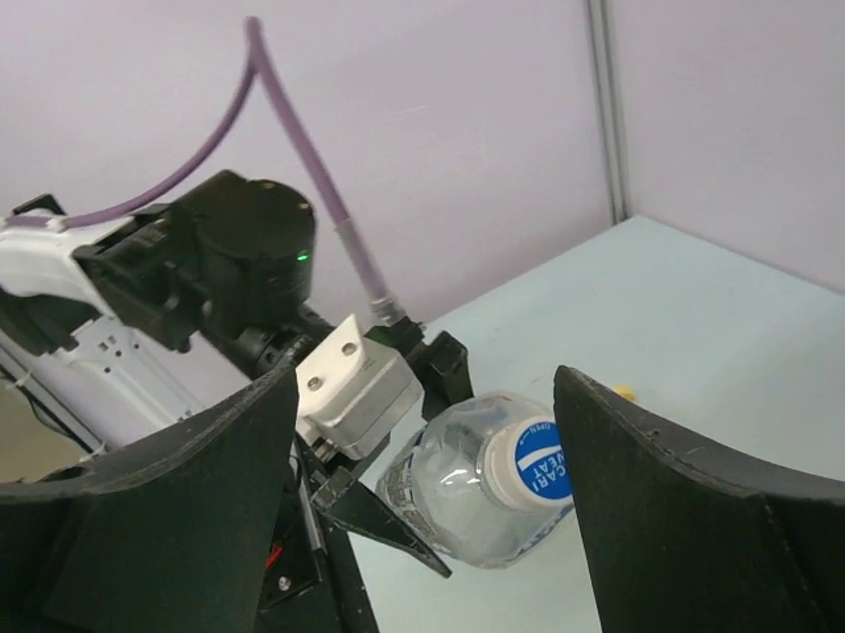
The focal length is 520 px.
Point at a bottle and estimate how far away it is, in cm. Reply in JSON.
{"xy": [477, 482], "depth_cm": 18.5}
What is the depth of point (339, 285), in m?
0.887
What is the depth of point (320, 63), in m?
0.719
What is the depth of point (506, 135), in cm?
87.1
